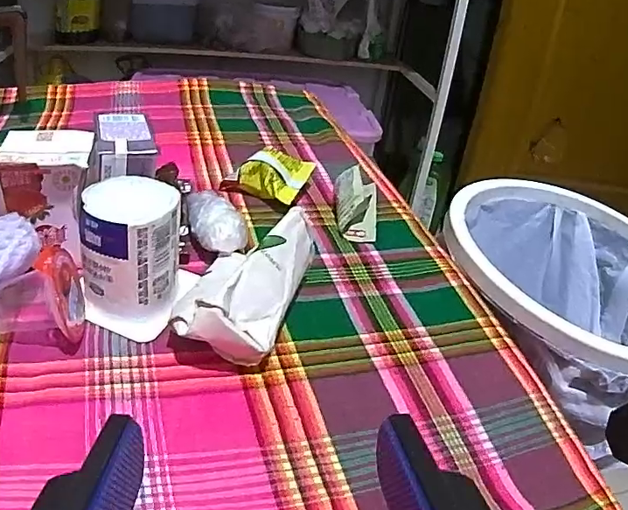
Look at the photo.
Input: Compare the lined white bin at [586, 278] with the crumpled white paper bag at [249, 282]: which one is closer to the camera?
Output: The crumpled white paper bag.
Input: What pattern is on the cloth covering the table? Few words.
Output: multicolored plaid
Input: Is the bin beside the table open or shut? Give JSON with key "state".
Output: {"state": "open"}
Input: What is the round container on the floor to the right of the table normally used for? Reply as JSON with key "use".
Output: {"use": "holding trash"}
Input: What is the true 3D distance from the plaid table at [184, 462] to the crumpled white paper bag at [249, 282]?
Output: About 84 mm.
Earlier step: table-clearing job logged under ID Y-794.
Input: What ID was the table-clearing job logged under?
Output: Y-794
